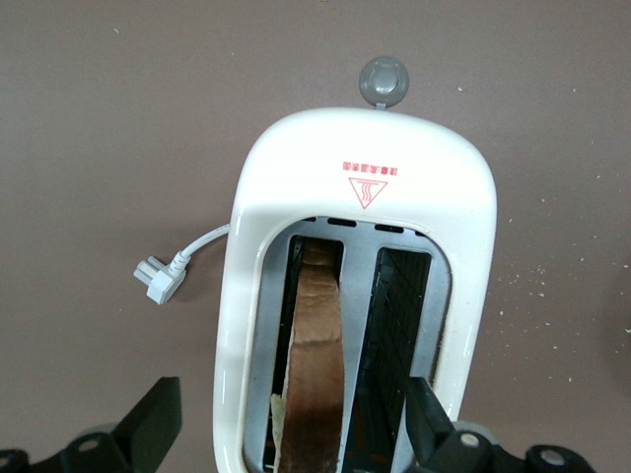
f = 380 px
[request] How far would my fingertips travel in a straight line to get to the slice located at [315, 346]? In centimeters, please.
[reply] 3.8 cm, roughly.
